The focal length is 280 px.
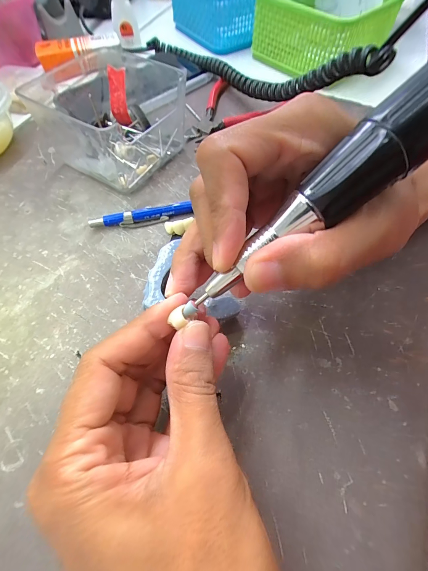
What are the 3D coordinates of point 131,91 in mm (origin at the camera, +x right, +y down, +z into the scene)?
(-78, -182, 267)

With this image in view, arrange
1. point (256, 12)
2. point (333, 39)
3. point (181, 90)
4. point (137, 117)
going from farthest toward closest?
point (256, 12) → point (333, 39) → point (137, 117) → point (181, 90)

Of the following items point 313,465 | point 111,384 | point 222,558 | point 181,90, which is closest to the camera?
point 222,558

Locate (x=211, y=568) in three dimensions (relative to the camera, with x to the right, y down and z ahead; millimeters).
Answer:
(-1, 76, 77)

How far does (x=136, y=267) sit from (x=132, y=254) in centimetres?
1.3

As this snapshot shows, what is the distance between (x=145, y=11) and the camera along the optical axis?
494 mm

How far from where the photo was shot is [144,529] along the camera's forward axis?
0.267 feet

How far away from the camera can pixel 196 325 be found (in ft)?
0.400

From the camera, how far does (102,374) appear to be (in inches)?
4.19

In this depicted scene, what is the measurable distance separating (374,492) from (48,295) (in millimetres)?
222

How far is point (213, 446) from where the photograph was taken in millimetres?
95

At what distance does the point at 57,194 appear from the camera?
0.242 m

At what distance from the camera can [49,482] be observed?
8.9cm

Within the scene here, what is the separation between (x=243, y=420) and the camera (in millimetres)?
157

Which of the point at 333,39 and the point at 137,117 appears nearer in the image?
the point at 137,117

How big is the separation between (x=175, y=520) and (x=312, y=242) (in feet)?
0.320

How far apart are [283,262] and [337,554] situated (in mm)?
136

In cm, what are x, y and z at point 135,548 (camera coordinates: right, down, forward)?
(-2.2, 7.3, 7.9)

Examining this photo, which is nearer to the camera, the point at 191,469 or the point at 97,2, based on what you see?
the point at 191,469

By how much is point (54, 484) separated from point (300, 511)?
11.3cm

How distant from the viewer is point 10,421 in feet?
0.513

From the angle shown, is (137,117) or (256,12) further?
(256,12)

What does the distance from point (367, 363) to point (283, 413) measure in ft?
0.198
